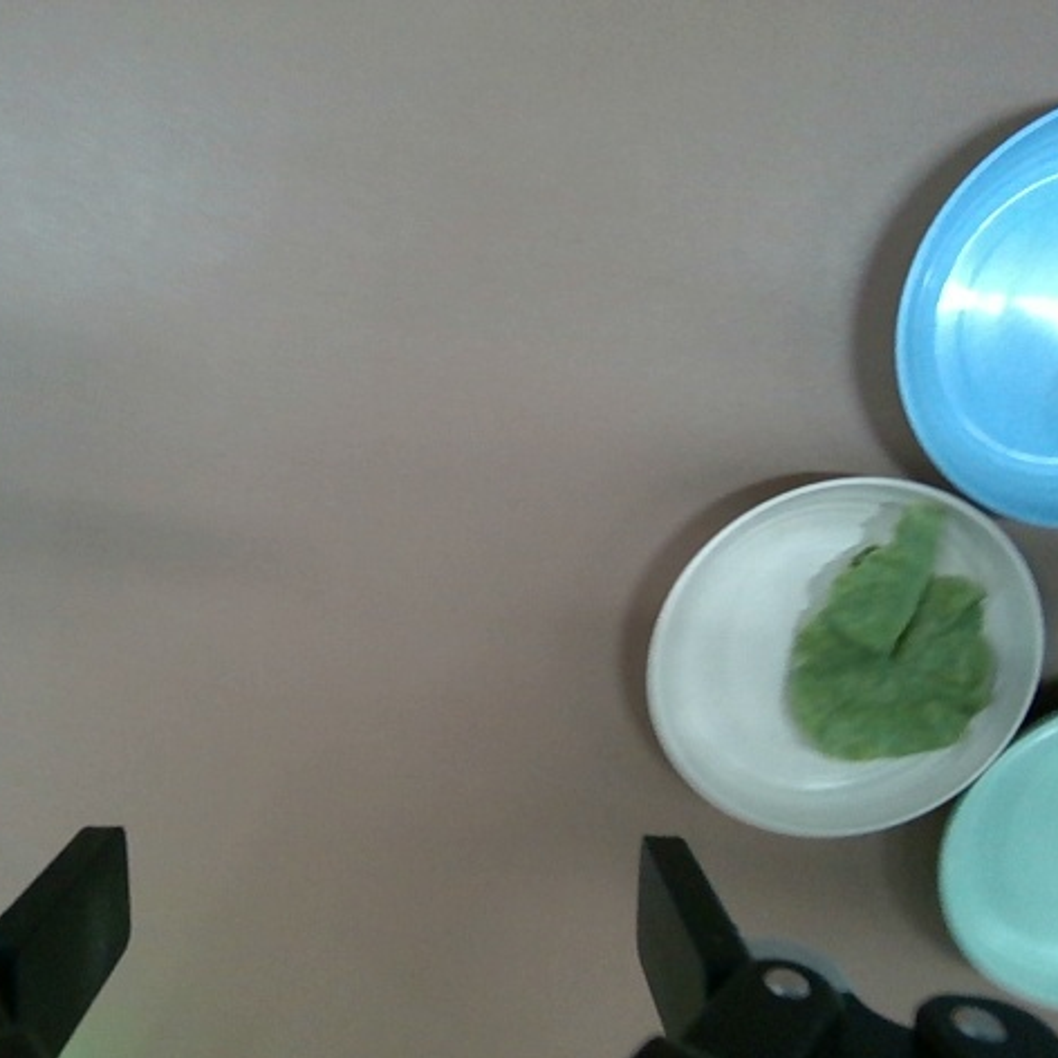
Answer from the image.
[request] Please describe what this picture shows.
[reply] The picture shows a green leaf resting on a white plate between a blue dish and a mint-green dish on a plain surface, with dark gripper fingers visible along the bottom edge.
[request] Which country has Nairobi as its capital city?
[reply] Nairobi is the capital city of Kenya.
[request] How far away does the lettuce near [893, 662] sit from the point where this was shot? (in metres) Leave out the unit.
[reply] 0.45
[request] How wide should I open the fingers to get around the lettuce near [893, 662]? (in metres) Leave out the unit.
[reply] 0.09
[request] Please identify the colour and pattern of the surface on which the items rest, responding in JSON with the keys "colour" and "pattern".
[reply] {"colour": "greyish brown", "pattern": "plain"}
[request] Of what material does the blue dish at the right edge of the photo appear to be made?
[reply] Shiny plastic, it seems
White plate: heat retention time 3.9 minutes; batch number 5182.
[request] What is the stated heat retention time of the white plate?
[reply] 3.9 minutes
